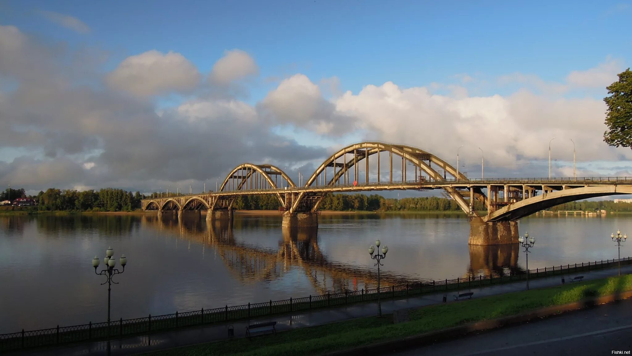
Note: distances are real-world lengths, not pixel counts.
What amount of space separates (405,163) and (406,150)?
7.74ft

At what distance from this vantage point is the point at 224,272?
38.6m

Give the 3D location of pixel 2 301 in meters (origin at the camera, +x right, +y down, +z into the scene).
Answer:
(-20.37, 8.01, 26.77)

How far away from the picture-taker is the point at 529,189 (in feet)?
174

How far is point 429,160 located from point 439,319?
5881cm

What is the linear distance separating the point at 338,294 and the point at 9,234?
7588 centimetres

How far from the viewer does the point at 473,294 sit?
22.6 meters

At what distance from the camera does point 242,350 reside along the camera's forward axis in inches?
543

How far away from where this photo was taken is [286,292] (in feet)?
96.1

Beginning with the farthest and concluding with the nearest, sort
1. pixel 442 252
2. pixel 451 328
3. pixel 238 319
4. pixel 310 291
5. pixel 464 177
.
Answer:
pixel 464 177, pixel 442 252, pixel 310 291, pixel 238 319, pixel 451 328

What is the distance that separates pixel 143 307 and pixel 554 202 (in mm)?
49220

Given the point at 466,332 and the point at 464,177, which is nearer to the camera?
the point at 466,332

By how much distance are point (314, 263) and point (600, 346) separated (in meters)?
33.6

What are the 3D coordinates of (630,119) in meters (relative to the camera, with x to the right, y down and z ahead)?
(22.76, -4.21, 29.81)

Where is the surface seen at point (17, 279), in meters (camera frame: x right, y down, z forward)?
(-24.65, 8.40, 34.00)

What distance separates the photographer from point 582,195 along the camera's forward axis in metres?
46.9

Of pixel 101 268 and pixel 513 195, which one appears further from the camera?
pixel 513 195

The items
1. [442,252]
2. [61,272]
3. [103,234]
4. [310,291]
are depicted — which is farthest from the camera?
[103,234]

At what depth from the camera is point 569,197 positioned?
162 feet

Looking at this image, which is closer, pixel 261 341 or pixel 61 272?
pixel 261 341

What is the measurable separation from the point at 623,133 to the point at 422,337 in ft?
88.8

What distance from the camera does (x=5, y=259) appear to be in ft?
147

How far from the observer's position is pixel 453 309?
60.1ft
